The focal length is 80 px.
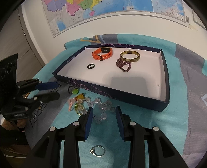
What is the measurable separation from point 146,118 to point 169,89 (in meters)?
0.059

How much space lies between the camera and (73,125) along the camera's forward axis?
73mm

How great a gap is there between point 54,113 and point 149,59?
0.299m

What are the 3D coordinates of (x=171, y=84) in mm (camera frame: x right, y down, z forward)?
(150, -11, 129)

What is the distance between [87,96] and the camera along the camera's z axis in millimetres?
163

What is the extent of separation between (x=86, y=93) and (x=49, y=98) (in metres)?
0.080

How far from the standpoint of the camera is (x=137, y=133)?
60mm

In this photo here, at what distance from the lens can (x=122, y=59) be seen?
0.210 m

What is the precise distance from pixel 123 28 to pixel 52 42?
747 millimetres

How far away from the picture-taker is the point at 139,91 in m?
0.140

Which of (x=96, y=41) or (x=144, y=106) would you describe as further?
(x=96, y=41)

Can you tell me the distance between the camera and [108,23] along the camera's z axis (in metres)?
0.272

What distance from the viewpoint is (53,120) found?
0.141 meters

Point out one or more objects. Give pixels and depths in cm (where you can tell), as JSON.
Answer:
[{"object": "clear bead bracelet", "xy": [102, 107]}, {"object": "tortoiseshell bangle", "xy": [130, 56]}, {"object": "yellow charm", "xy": [80, 97], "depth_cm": 15.6}, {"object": "shallow navy tray", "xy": [103, 90], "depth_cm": 13.6}, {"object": "purple bead bracelet", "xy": [123, 64]}, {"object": "silver ring", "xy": [98, 150]}]

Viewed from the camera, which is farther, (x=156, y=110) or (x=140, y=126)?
(x=156, y=110)

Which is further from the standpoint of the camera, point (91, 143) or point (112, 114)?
point (112, 114)

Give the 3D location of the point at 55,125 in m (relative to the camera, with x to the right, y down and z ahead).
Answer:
(-0.102, 0.076, 0.134)

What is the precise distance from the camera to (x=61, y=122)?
0.136 m
